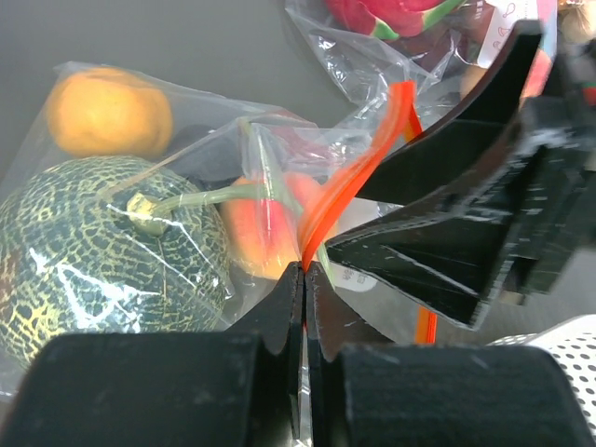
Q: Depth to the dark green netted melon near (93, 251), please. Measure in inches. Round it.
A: Maybe 6in.
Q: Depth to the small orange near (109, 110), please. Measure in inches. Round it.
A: Maybe 8in.
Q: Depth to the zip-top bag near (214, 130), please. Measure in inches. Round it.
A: Maybe 11in.
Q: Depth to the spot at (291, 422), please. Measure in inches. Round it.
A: Maybe 3in.
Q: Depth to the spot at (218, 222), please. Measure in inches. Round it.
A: Maybe 8in.
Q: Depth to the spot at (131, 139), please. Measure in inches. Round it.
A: Maybe 9in.
